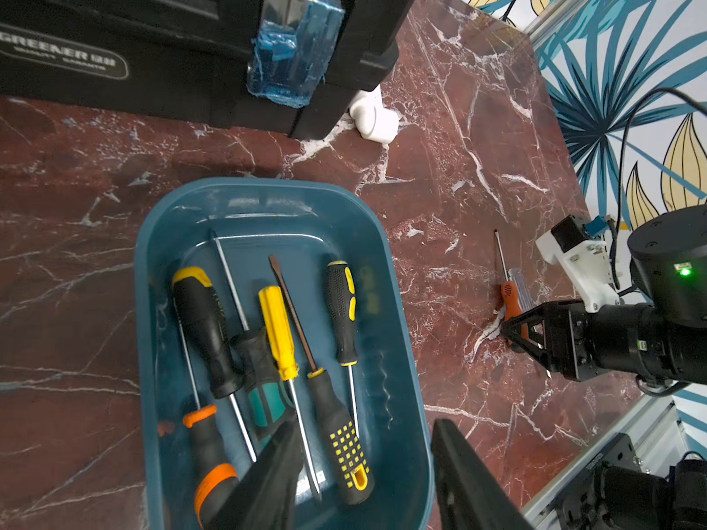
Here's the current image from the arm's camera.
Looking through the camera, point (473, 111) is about 459 millimeters away.
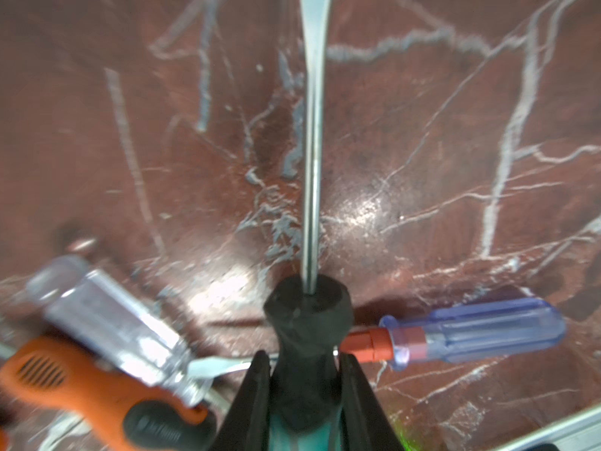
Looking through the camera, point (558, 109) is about 88 millimeters away.
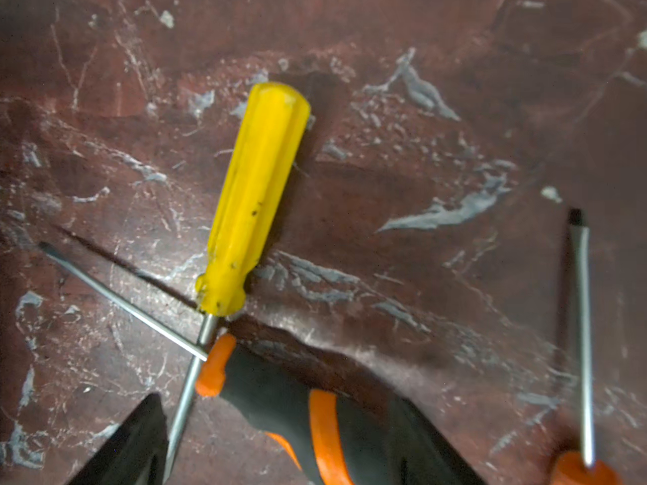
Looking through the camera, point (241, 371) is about 109 millimeters away.
